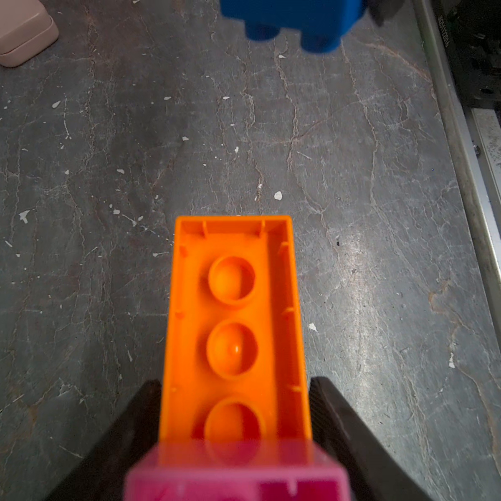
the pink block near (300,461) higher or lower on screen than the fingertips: lower
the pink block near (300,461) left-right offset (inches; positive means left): -0.5
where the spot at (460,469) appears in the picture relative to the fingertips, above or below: below
